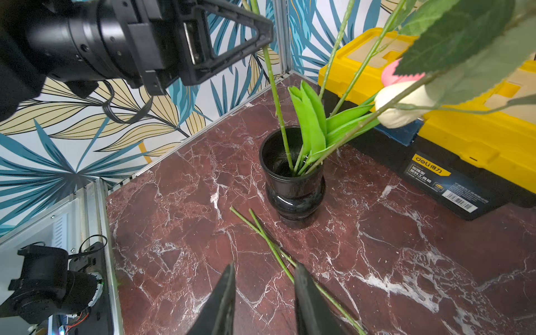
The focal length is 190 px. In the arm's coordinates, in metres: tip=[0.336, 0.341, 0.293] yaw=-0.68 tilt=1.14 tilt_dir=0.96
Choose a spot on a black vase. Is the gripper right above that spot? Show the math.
Black vase: pixel (292, 186)
Going straight down, the gripper lands at: (290, 309)
Gap right in the image ≈ 0.022 m
Gap up in the image ≈ 0.118 m
Image right, in the arm's axes = (cos(yaw), sin(yaw)) = (cos(-0.68), sin(-0.68)) = (0.778, -0.629)
Image up, in the arm's axes = (-sin(yaw), cos(yaw)) = (0.629, 0.778)
Move = gap right × image right + gap up × image up = 0.022 × (0.778, -0.629) + 0.118 × (0.629, 0.778) = (0.091, 0.078) m
Goal = tip + move = (0.336, 0.341) + (0.091, 0.078) = (0.427, 0.419) m
Distance to move = √(0.091² + 0.078²) = 0.120 m
Lined up (within 0.02 m)? 0.120 ≥ 0.02, so no
